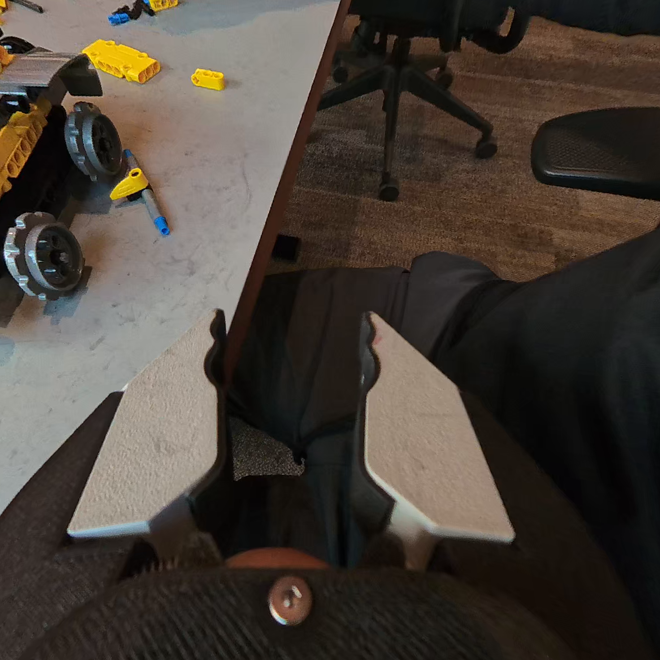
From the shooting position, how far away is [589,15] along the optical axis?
318mm

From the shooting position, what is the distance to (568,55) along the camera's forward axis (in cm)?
164.1

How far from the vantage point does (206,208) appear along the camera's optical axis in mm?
208

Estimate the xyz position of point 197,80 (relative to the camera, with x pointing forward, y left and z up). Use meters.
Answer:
(0.260, 0.098, 0.178)

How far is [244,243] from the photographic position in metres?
0.20

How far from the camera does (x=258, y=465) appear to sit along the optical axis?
2.088ft

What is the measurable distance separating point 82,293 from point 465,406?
185 mm

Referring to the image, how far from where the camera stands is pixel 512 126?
1396 mm

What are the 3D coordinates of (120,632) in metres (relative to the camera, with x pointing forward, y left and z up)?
(0.042, 0.027, -0.039)

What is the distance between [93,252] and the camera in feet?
0.61

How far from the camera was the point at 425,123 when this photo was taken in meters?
1.37

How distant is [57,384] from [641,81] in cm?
216.4

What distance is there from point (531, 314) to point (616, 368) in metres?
0.05

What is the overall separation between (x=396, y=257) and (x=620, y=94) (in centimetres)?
120.1

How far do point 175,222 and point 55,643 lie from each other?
198 millimetres

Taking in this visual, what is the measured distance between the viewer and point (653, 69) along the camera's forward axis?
1617 mm

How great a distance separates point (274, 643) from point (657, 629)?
14.0 cm

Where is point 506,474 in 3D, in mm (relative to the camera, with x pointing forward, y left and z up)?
(74, -34, -29)
